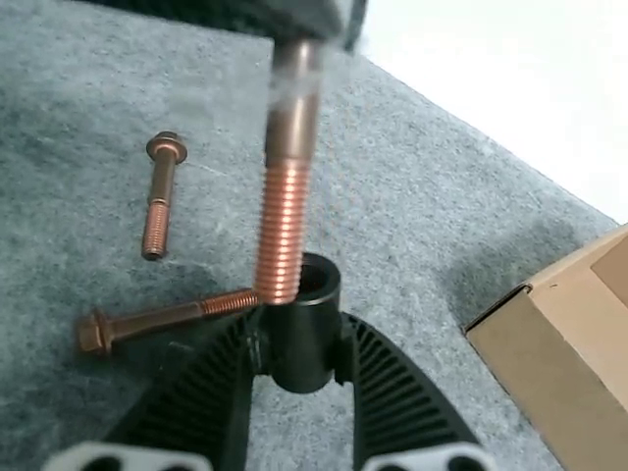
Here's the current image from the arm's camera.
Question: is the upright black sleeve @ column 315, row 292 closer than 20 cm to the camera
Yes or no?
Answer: Yes

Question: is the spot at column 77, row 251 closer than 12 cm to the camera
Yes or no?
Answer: No

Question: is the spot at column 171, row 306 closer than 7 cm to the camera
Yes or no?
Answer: No

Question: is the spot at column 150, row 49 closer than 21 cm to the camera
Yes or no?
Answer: No

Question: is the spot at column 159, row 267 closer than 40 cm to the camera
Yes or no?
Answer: Yes

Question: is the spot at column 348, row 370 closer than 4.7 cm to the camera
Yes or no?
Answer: No

